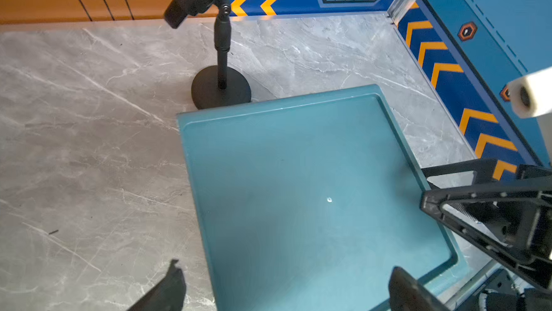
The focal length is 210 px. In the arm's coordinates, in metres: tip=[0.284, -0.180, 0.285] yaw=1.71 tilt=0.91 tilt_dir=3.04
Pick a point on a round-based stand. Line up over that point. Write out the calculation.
Round-based stand: pixel (209, 96)
Going straight down, the gripper lands at: (268, 272)
Offset right in the picture ≈ -0.081 m
Offset up in the picture ≈ 0.271 m
Picture right, in the arm's axes = (cos(yaw), sin(yaw)) = (cos(1.71), sin(1.71)) = (-0.139, 0.990)
Picture up, in the arm's axes = (-sin(yaw), cos(yaw)) = (-0.990, -0.139)
Move = offset right * picture right + offset up * picture up = -0.081 * (-0.139, 0.990) + 0.271 * (-0.990, -0.139) = (-0.257, -0.118) m
New position = tip + move = (0.284, -0.180) + (-0.257, -0.118) = (0.027, -0.298) m
Distance to move = sqrt((-0.257)^2 + (-0.118)^2) = 0.283 m
Already lined up (within 0.02 m)? 0.283 >= 0.02, so no
